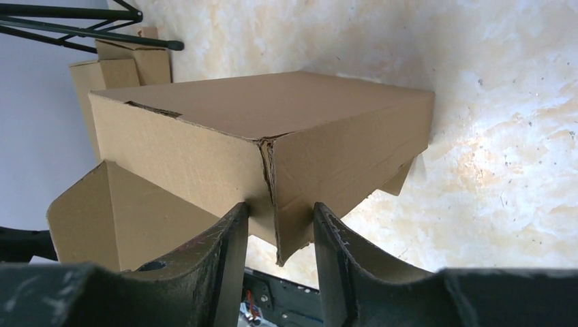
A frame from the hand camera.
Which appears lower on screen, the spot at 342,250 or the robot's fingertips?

the spot at 342,250

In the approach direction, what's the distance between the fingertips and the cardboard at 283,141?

0.010 metres

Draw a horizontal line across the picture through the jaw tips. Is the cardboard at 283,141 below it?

no

